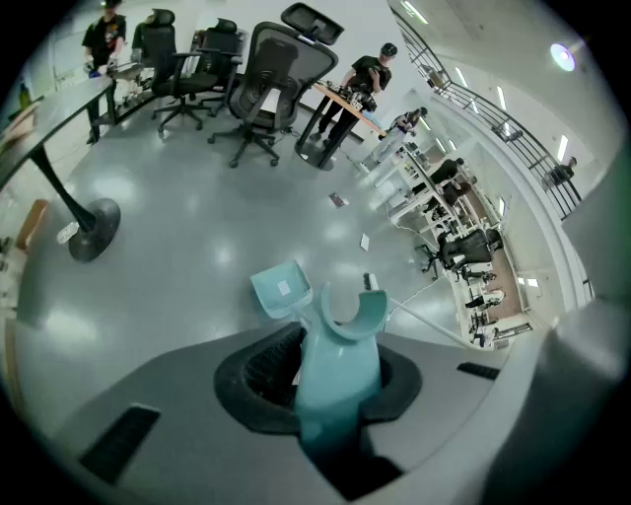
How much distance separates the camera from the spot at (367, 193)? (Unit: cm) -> 203.5 cm
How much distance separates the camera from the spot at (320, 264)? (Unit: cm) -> 110.9 cm
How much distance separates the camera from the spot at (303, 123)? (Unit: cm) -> 203.3 cm
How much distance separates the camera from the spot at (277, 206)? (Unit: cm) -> 111.8 cm
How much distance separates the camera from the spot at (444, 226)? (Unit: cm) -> 285.2 cm
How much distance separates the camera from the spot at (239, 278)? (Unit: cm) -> 78.7 cm
